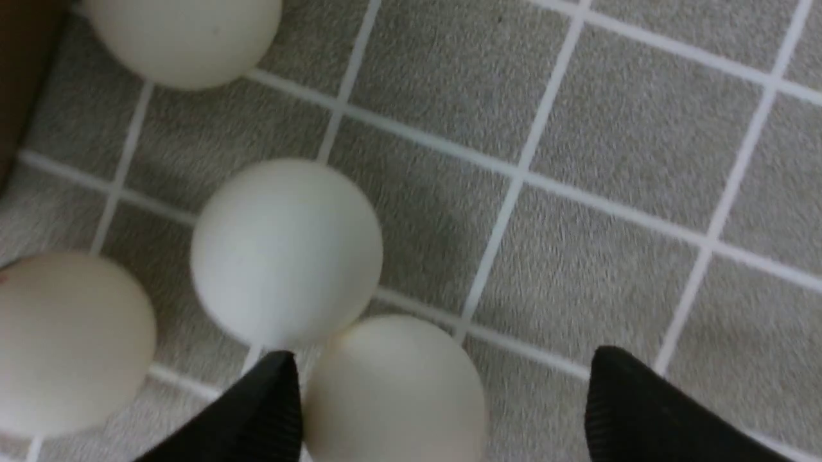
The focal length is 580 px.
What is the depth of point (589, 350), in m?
0.147
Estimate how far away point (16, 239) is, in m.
0.155
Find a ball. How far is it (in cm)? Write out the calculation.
Position in the image: (78, 331)
Edges: (78, 253), (78, 430)
Apparent size = 430 - 253 = 177 px
True size: about 3.9 cm
Depth = focal length * true size / apparent size = 580 * 3.9 / 177 = 12.8 cm
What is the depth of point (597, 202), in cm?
14.4
